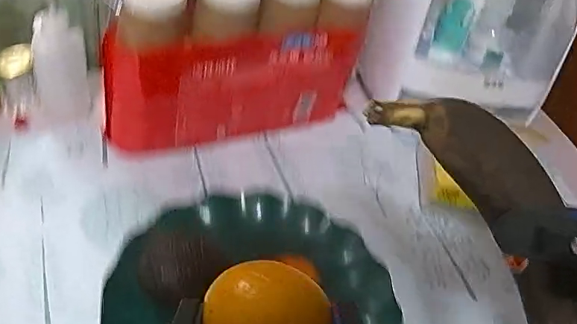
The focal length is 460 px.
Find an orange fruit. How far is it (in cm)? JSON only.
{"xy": [267, 318], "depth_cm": 10.3}
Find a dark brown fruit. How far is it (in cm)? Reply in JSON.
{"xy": [178, 264], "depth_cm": 32.8}
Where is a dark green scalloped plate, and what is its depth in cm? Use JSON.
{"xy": [361, 268], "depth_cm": 39.5}
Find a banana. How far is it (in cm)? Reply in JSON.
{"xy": [510, 179], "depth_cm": 16.8}
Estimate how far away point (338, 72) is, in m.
0.490
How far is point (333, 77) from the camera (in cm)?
49.0
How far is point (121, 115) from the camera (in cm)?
42.9
